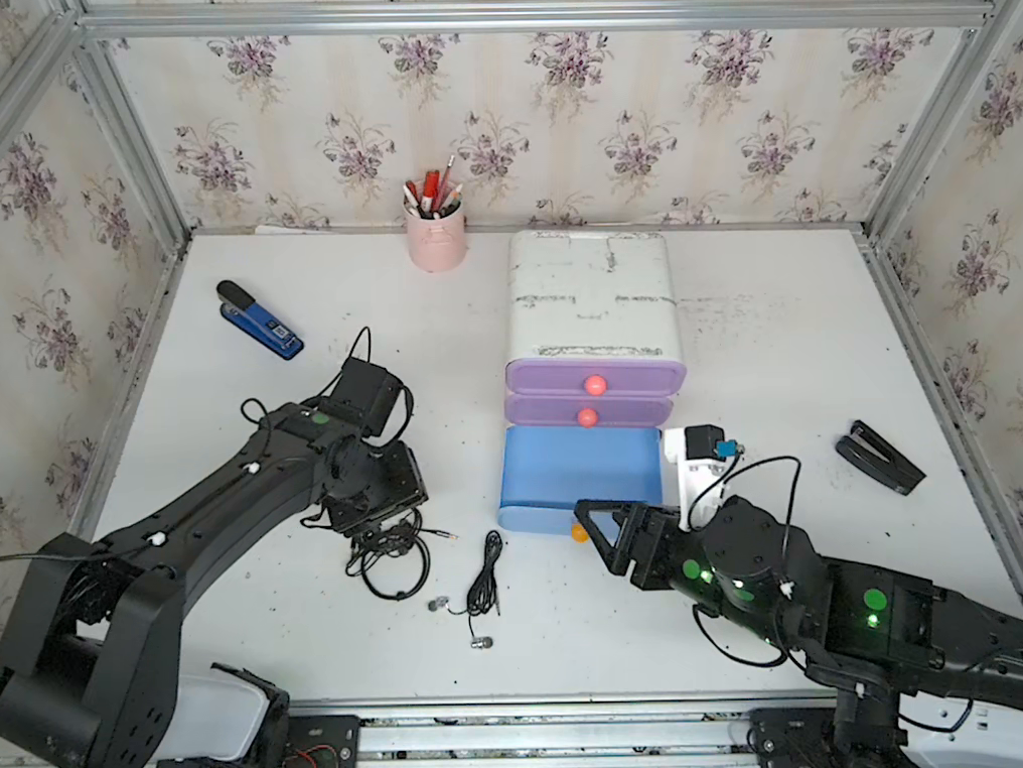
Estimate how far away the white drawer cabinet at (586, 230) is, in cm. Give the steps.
Actual span ≈ 18.9 cm
Edges: (509, 231), (664, 230)
Apparent span = √((664 - 509)² + (231 - 230)²) = 155 px
Focal length ≈ 740 px
Depth = focal length · actual span / apparent span = 740 · 18.9 / 155 = 90.2 cm
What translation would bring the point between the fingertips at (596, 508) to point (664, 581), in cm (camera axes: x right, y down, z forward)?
4.8, 3.9, -8.3
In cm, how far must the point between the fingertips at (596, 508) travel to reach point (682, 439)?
11.9
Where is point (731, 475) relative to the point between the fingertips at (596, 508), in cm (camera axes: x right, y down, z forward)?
10.4, -5.3, -8.9
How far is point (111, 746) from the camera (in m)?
0.41
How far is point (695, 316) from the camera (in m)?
1.12
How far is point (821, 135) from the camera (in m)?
1.15
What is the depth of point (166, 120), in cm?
109.3
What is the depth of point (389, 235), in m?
1.25
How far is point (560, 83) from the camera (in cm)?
107.5
